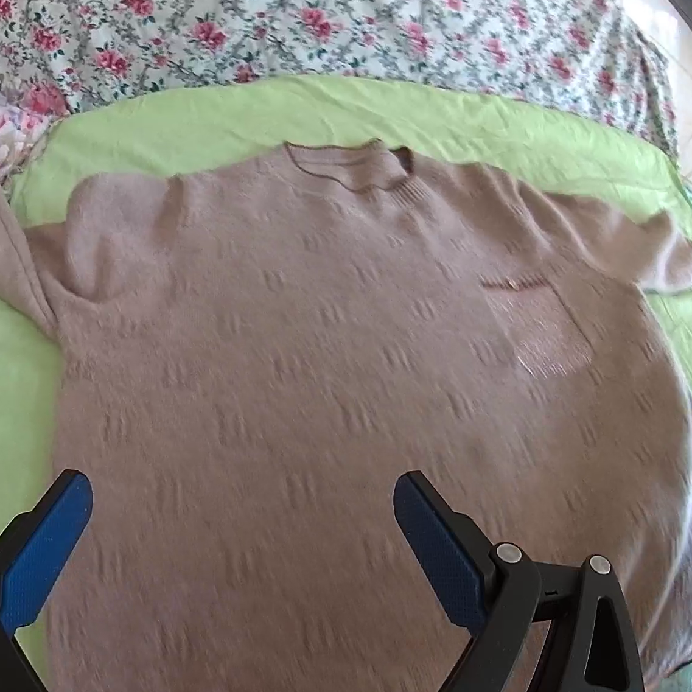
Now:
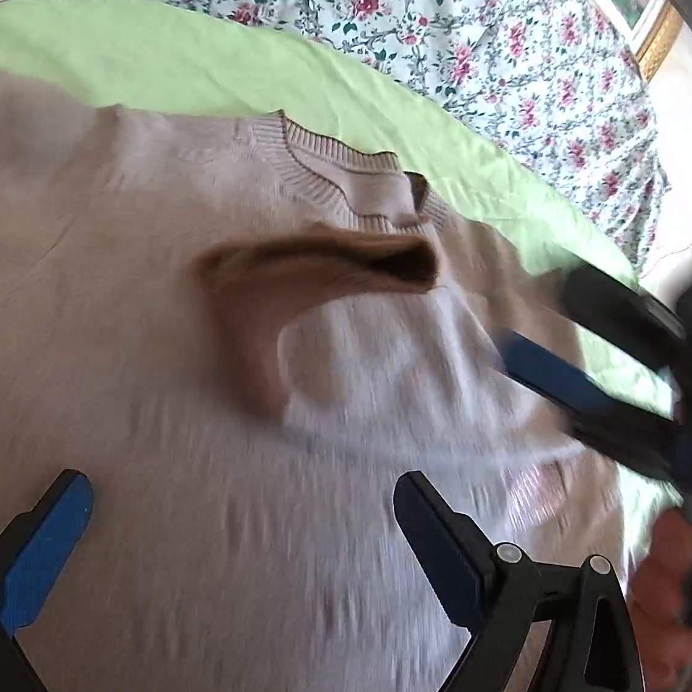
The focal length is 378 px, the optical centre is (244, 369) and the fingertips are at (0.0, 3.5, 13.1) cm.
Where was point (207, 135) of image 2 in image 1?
[240, 175]
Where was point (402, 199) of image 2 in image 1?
[388, 169]
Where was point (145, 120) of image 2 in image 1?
[199, 177]
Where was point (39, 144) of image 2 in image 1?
[138, 210]
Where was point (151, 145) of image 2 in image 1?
[206, 192]
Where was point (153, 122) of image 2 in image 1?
[203, 178]
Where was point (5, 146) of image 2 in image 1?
[119, 217]
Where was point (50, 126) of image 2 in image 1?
[142, 198]
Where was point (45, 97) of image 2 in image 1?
[134, 181]
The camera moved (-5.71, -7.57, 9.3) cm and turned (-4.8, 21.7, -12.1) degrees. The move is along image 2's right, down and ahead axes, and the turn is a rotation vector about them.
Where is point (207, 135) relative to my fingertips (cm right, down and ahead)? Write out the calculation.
In image 1: (240, 175)
Lens distortion: too large to triangulate
Estimated depth ≈ 20.3 cm
Right of the camera ≈ -2.3 cm
Down from the camera ≈ -14.6 cm
From the fingertips = (right, down, depth) − fingertips = (-2.3, -14.6, 20.3) − (0.0, 3.5, 13.1) = (-2.3, -18.1, 7.2) cm
Between the fingers? no
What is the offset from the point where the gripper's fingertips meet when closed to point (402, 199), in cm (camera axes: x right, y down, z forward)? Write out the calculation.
In image 1: (388, 169)
Lens distortion: too large to triangulate
Estimated depth ≈ 24.9 cm
Right of the camera ≈ 12.0 cm
Down from the camera ≈ -12.9 cm
From the fingertips = (right, down, depth) − fingertips = (12.0, -12.9, 24.9) − (0.0, 3.5, 13.1) = (12.0, -16.4, 11.8) cm
Between the fingers? no
